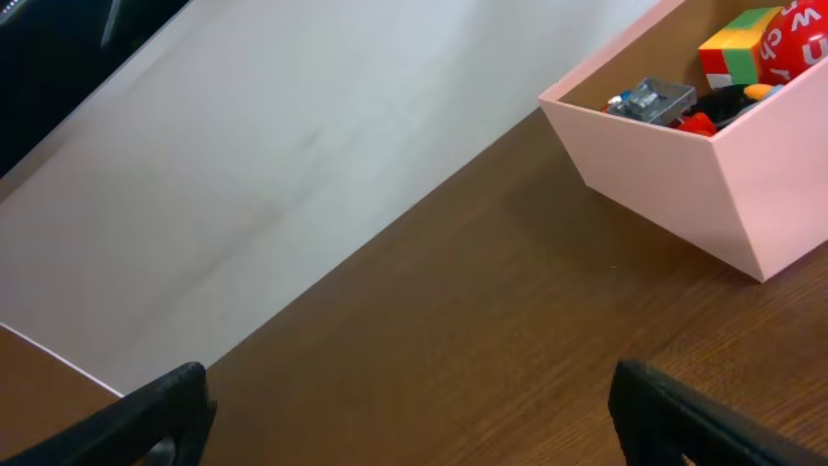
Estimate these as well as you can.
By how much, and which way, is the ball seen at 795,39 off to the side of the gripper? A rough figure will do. right by 25 cm
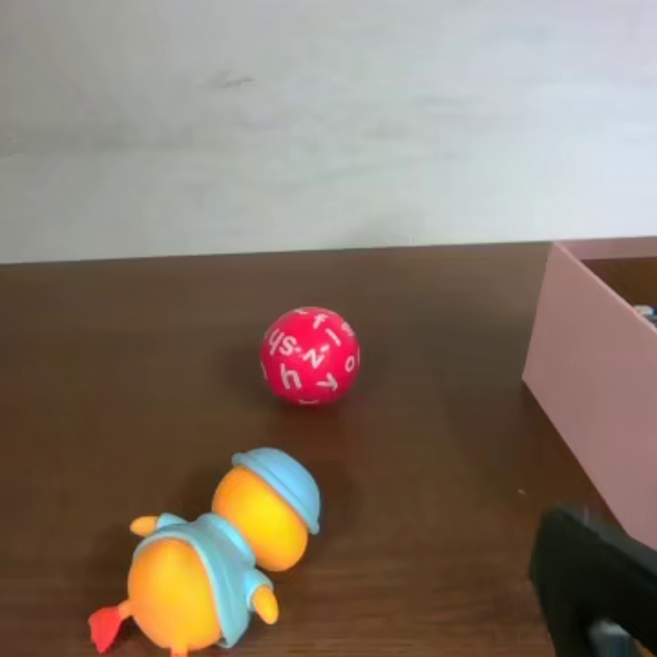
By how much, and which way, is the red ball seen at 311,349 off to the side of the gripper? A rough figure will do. right by 3 cm
